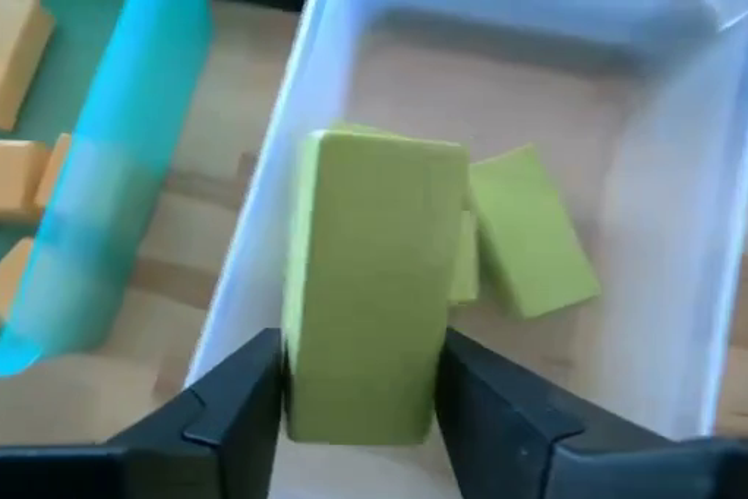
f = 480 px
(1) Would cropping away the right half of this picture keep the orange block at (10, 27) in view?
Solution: Yes
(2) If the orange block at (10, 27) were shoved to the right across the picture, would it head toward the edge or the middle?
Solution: The middle
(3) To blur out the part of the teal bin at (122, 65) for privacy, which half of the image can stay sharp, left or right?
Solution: Right
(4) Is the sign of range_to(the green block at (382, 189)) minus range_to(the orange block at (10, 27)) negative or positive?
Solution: Negative
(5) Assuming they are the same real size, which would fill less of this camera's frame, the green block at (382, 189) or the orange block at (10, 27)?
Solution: The orange block
